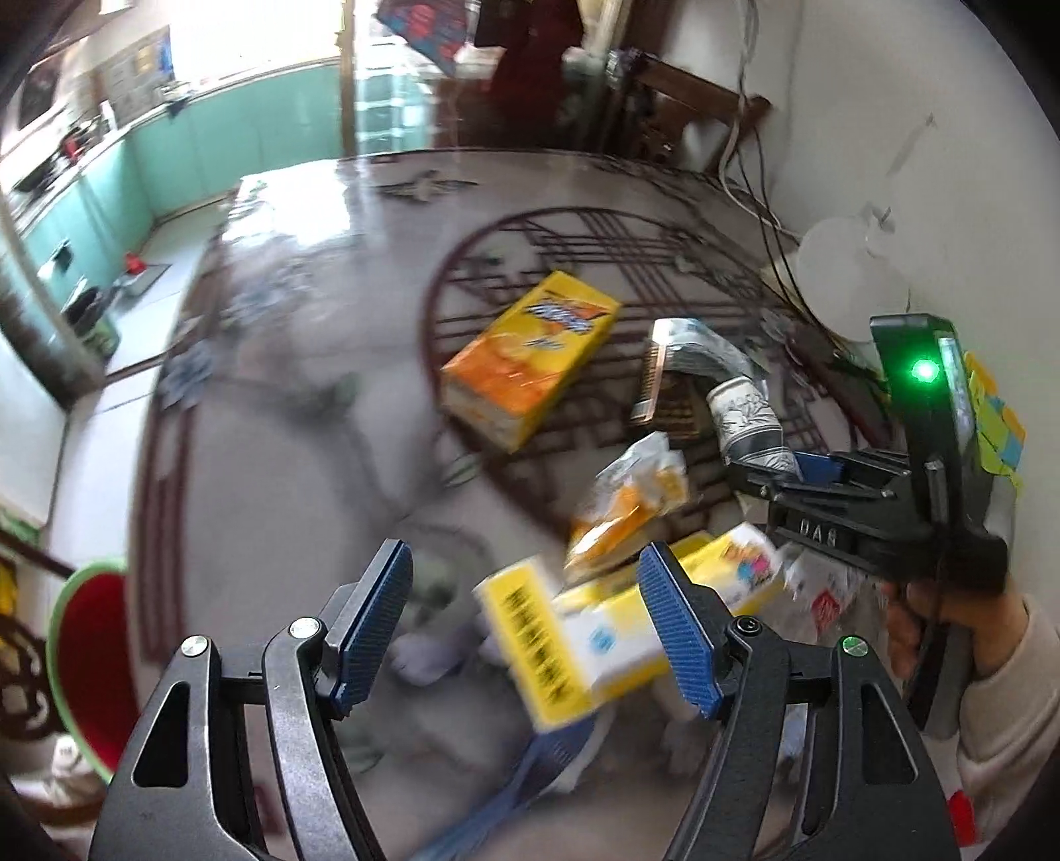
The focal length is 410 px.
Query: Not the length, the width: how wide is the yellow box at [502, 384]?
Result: 6.1 cm.
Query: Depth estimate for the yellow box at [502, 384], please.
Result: 22.4 cm.
